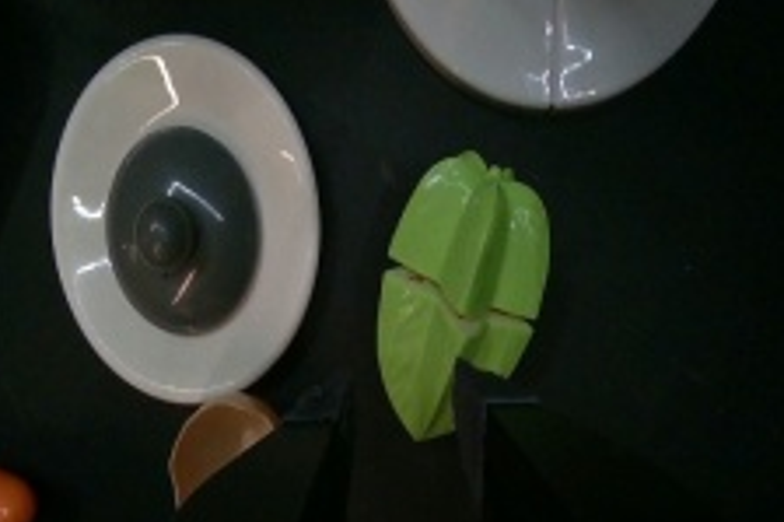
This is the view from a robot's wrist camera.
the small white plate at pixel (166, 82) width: 4.0 in
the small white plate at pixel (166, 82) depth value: 8.0 in
